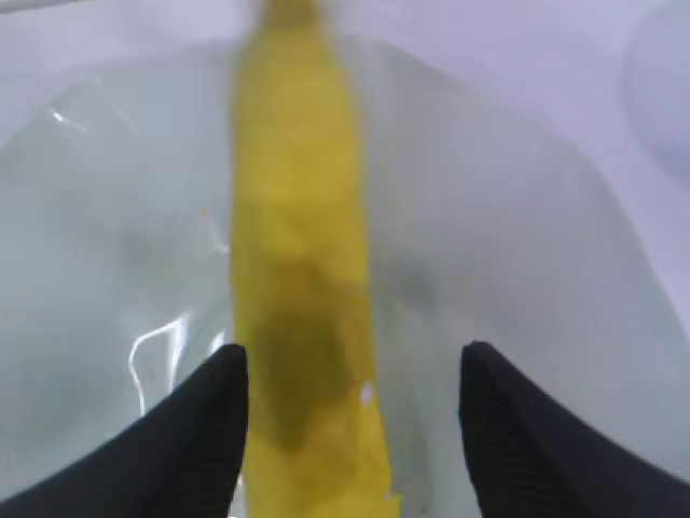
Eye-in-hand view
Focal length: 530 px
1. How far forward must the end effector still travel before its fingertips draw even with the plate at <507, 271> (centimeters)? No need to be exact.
Estimated 9 cm.
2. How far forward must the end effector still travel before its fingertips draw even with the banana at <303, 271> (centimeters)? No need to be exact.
Estimated 6 cm.
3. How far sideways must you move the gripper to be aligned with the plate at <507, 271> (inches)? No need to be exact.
Best guess: 2 in right.
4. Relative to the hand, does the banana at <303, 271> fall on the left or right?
The banana at <303, 271>? left.
